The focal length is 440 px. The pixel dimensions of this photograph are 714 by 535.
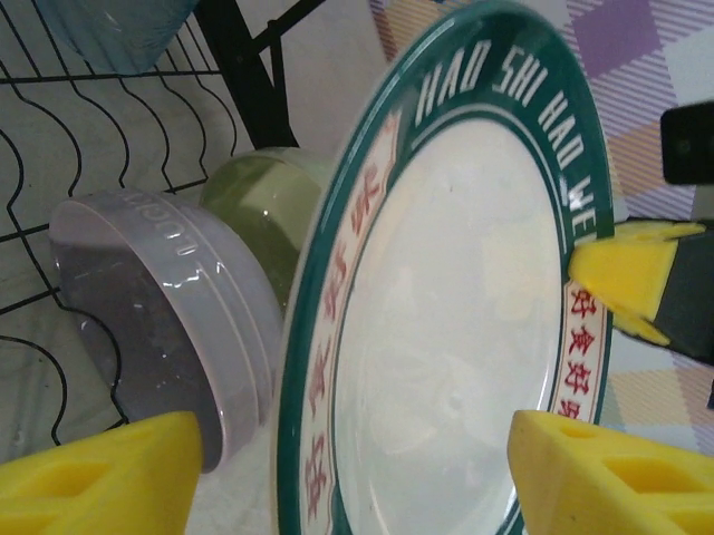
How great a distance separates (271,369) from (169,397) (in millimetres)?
117

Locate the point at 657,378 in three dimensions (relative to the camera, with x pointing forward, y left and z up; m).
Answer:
(0.652, -0.462, -0.165)

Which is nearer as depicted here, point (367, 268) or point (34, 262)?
point (367, 268)

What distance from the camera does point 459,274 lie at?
0.15m

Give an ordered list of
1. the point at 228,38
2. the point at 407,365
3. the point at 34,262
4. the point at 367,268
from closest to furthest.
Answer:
the point at 367,268 → the point at 407,365 → the point at 34,262 → the point at 228,38

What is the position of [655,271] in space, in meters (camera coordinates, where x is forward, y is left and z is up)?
(0.179, -0.126, -0.001)

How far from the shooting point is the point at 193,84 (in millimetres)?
371

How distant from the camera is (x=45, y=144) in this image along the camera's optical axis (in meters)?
0.29

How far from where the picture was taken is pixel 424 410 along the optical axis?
139 mm

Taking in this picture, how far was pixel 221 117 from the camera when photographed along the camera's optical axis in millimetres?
386

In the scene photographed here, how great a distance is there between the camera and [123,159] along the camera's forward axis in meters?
0.32

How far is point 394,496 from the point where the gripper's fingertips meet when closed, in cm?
4.9

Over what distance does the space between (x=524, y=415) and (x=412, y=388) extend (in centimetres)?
4.9

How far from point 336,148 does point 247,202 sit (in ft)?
0.89

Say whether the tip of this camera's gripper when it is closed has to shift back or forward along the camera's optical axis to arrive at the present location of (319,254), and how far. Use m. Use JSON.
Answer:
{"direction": "back", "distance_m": 0.023}

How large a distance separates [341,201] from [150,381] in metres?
0.26

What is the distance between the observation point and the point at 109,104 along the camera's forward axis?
0.31 metres

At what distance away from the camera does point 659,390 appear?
653 millimetres

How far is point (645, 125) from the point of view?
1.950ft

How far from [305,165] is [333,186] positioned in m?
0.20

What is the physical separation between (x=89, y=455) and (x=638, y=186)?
0.72m

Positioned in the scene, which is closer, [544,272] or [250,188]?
[544,272]

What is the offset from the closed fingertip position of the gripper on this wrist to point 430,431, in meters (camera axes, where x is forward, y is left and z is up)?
(0.050, -0.025, -0.018)

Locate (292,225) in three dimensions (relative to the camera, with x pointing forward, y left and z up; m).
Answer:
(0.305, 0.040, 0.030)

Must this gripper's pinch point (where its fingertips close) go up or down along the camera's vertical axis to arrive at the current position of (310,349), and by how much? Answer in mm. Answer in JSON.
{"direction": "up", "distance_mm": 22}

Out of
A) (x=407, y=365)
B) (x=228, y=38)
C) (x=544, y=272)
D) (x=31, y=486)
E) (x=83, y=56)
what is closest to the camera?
(x=31, y=486)

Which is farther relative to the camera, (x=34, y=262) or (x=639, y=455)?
(x=34, y=262)
